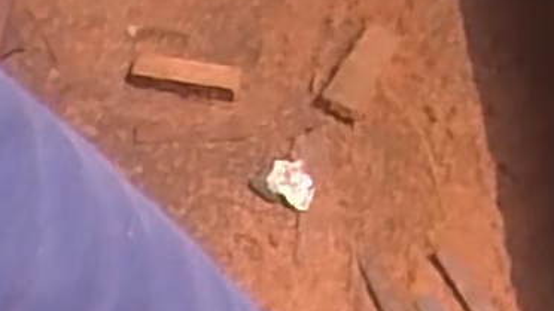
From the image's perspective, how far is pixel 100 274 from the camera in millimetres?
233

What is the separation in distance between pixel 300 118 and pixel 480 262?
0.134m

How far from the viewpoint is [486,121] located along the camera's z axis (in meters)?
0.615

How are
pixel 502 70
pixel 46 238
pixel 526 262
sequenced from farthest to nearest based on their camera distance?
pixel 502 70 → pixel 526 262 → pixel 46 238

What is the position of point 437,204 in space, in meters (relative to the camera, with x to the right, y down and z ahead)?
(0.092, 0.028, 0.588)

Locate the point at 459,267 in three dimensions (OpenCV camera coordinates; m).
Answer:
(0.101, 0.062, 0.568)

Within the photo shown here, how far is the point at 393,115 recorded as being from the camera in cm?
61.5

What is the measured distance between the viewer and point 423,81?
2.076ft

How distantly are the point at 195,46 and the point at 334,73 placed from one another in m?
0.091

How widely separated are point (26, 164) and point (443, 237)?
15.28 inches

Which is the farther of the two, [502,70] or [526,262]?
[502,70]

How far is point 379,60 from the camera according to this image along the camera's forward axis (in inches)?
24.80

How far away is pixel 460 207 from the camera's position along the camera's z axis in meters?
0.586

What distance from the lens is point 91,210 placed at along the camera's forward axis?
238 mm

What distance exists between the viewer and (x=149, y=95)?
619mm

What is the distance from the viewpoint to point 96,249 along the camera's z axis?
23.4 cm

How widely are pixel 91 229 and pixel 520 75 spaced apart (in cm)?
45.4

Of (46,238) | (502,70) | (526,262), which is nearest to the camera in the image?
(46,238)

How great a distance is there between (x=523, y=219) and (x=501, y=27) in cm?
14.2

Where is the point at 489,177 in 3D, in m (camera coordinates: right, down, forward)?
(0.123, 0.013, 0.597)

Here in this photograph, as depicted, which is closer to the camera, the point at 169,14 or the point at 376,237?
the point at 376,237

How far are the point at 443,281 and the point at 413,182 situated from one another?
65 millimetres
